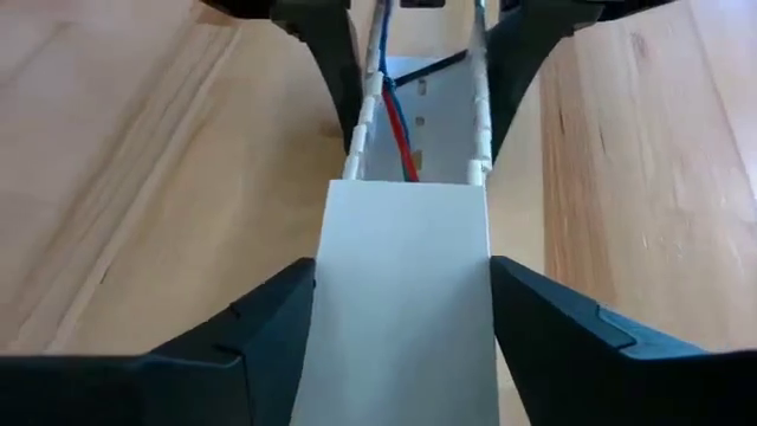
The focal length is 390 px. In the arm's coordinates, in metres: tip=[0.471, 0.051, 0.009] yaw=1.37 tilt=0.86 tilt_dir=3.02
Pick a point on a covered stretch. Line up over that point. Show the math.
Covered stretch: pixel (402, 295)
Going straight down, the gripper lands at: (412, 279)
Error right in the picture ≈ -0.003 m
Error up in the picture ≈ -0.008 m
Picture right, in the arm's axes = (cos(yaw), sin(yaw)) = (cos(1.37), sin(1.37)) = (0.199, 0.980)
Picture up, in the arm's axes = (-sin(yaw), cos(yaw)) = (-0.980, 0.199)
Move = error right × picture right + error up × picture up = -0.003 × (0.199, 0.980) + (-0.008) × (-0.980, 0.199) = (0.007, -0.005) m
Goal = tip + move = (0.471, 0.051) + (0.007, -0.005) = (0.478, 0.046) m
Distance to move = √(0.007² + (-0.005)²) = 0.009 m
Lined up to begin with (within 0.02 m)? 0.009 < 0.02, so yes
